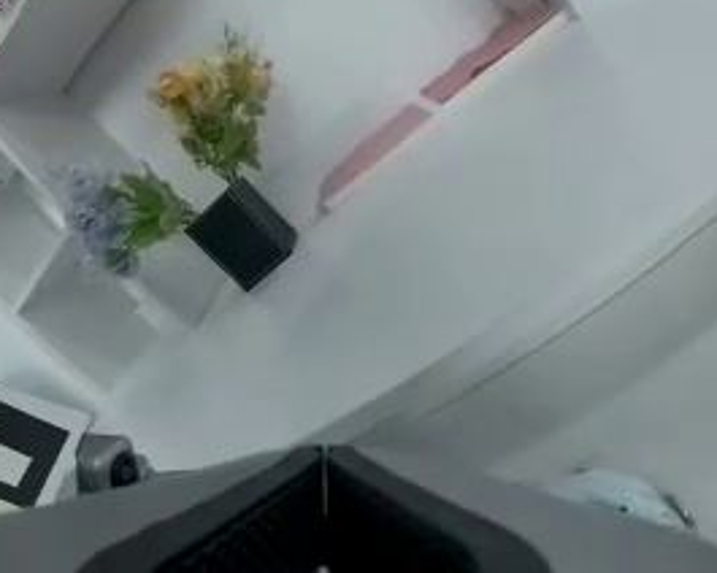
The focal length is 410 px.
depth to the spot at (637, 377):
9.2 in
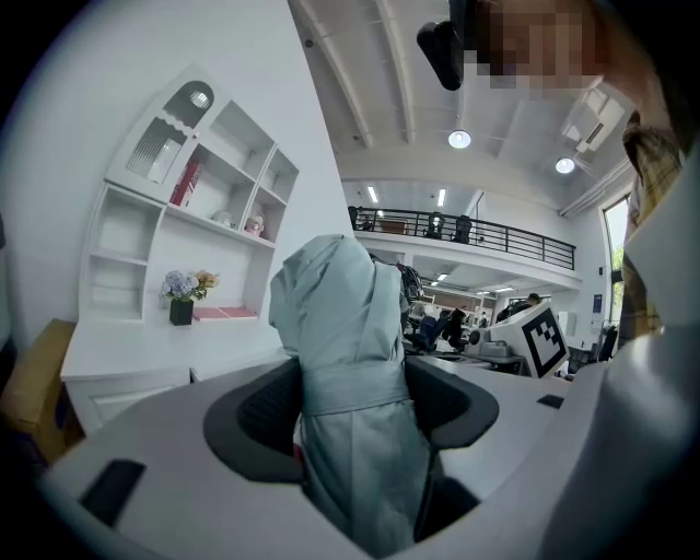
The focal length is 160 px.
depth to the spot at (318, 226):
74.1 in
